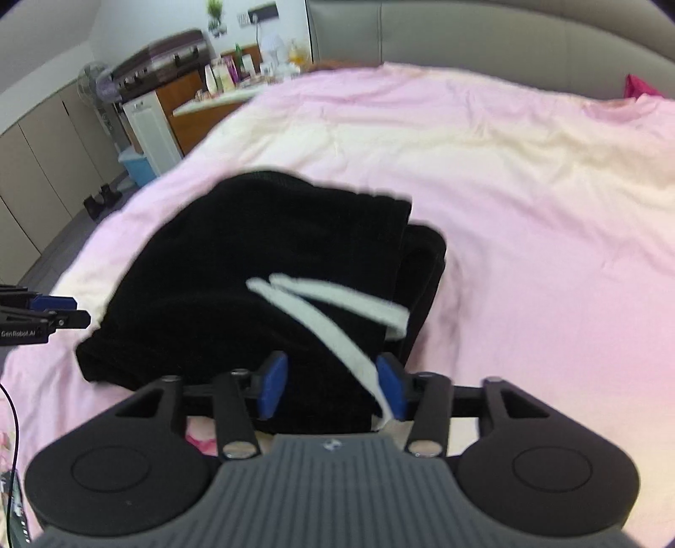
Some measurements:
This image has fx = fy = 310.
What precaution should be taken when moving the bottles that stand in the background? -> Keep them upright.
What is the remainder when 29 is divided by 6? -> Five
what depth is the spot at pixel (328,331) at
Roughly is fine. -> Approximately 20 cm
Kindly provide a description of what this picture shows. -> A folded black garment with white stripes lies on a bed with pink and cream bedding, with robotic gripper parts in the foreground and cabinets and bottles in the background.
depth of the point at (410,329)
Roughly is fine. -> Approximately 23 cm
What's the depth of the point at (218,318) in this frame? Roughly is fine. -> Approximately 22 cm
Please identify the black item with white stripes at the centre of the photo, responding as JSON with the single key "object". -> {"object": "folded black garment"}
